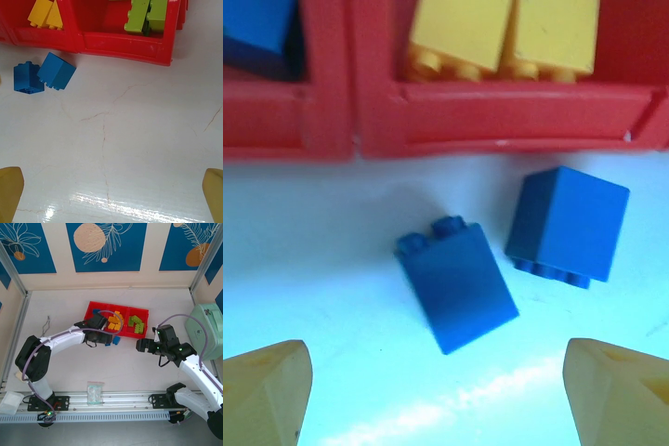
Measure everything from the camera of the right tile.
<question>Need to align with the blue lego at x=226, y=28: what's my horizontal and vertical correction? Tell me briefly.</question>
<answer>Shift 66 mm left and 78 mm up.</answer>
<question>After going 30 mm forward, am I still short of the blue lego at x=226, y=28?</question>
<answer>Yes.</answer>
